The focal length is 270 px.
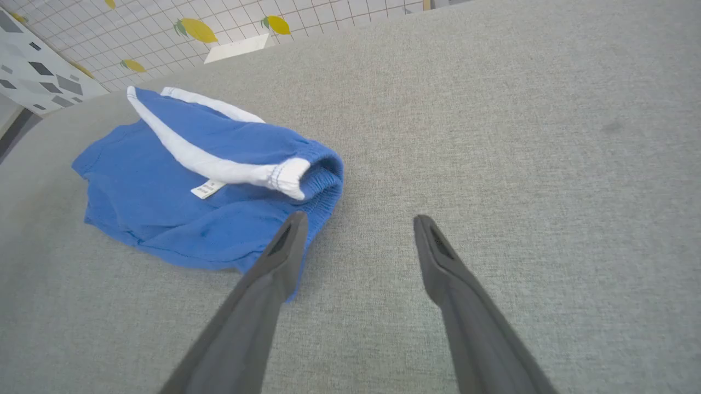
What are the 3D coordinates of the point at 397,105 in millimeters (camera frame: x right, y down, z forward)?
(41, -78, 236)

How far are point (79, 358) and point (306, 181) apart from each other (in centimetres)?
24.9

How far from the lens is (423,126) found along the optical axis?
21.8 centimetres

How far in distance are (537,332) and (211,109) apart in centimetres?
32.5

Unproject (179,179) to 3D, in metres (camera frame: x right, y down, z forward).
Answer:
(-0.147, -0.013, 0.230)

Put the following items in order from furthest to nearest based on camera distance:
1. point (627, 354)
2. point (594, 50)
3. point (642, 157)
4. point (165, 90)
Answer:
point (165, 90)
point (594, 50)
point (642, 157)
point (627, 354)

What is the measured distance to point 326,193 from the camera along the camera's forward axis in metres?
0.18

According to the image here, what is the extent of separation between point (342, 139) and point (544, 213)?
156mm

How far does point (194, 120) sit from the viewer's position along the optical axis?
0.845 feet

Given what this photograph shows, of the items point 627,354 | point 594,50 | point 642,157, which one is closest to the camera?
point 627,354

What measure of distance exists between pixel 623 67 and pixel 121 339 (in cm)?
45.1

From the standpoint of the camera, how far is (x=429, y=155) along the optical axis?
204 millimetres

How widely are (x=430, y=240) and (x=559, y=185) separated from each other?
13.7 centimetres

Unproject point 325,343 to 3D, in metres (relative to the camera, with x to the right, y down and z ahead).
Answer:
(-0.016, 0.092, 0.167)

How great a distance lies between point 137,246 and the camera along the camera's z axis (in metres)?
0.21

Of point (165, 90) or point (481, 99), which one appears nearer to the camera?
point (481, 99)

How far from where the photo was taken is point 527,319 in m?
0.14

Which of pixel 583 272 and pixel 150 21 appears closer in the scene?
pixel 583 272

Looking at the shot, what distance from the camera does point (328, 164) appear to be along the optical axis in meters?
0.17

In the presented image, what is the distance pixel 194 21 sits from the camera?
80.3cm

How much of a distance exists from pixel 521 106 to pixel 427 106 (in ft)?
0.23

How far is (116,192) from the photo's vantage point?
23.1 centimetres

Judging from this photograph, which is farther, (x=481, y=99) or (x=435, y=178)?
(x=481, y=99)
